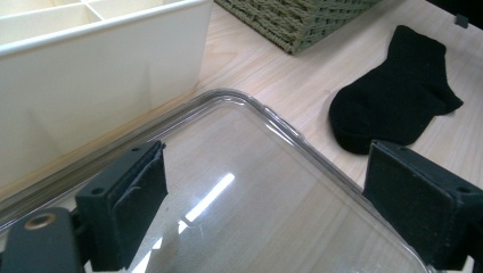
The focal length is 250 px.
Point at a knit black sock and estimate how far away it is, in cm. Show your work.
Location: (384, 107)
Opposite edges: (367, 72), (426, 126)
Size in pixels = √((426 - 367)² + (126 - 72)²) = 80 px
Real size ≈ 7.6 cm
Distance from the camera = focal length · real size / size in pixels = 250 · 7.6 / 80 = 23.8 cm
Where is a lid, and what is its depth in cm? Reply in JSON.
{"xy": [263, 212], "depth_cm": 15.2}
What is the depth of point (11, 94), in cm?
9.5
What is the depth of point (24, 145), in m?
0.115
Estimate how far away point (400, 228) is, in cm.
7.8
